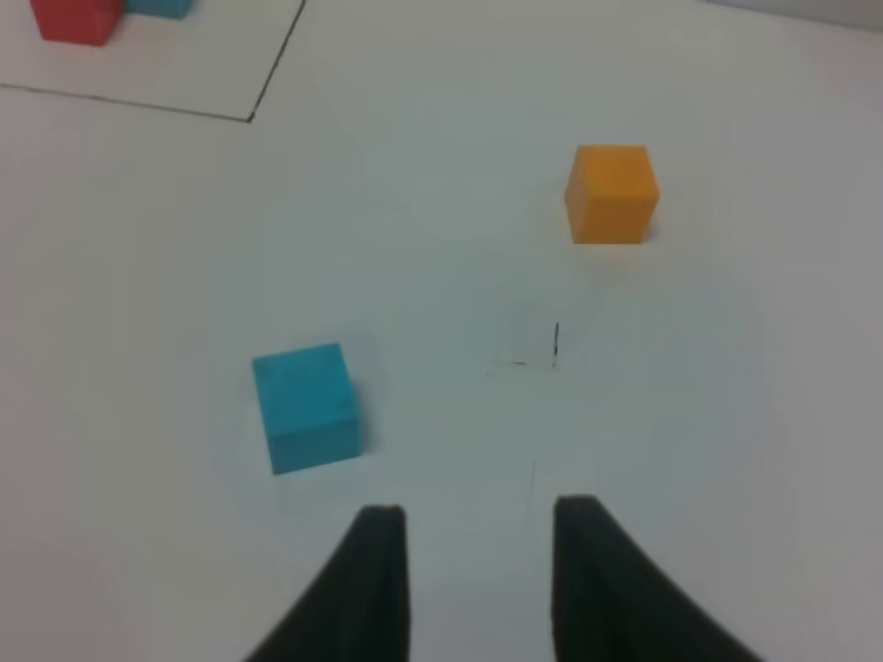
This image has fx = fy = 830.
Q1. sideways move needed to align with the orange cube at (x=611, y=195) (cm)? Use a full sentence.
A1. Compared with the fingertips, the orange cube at (x=611, y=195) sits off to the side by 9 cm to the right.

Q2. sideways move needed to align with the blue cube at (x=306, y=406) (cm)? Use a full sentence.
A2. Compared with the fingertips, the blue cube at (x=306, y=406) sits off to the side by 6 cm to the left.

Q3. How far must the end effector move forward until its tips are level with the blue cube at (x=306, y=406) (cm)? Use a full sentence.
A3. Along where the gripper points, the separation between its tips and the blue cube at (x=306, y=406) is 22 cm.

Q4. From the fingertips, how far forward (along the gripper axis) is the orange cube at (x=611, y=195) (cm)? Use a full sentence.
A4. The approach-axis offset between the TCP and the orange cube at (x=611, y=195) is 35 cm.

